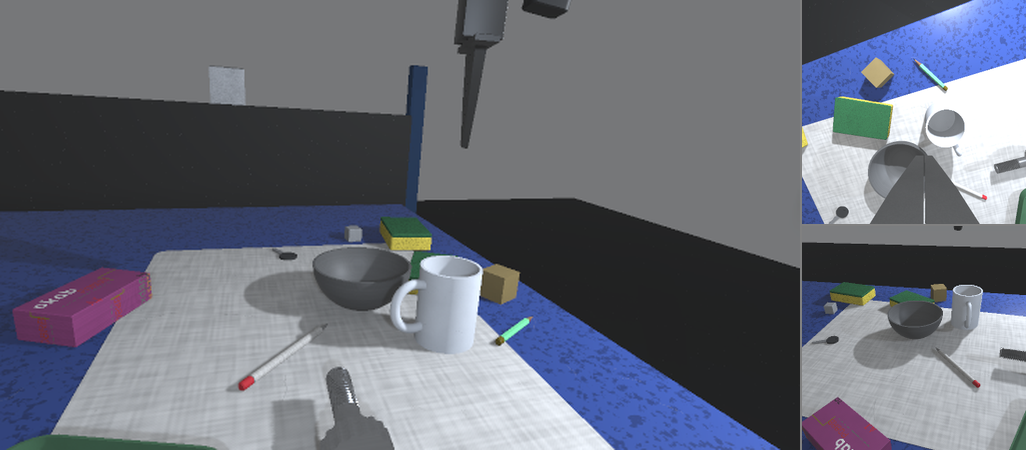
<question>200mm: is the pen located at x=969, y=190 farther than that from the camera? Yes or no?</question>
<answer>Yes</answer>
<question>How much distance separates the camera from the sponge located at x=862, y=117?</question>
<answer>324mm</answer>
<question>Can you tell if the cube located at x=877, y=72 is more than 450mm away from the camera? Yes or no?</question>
<answer>No</answer>
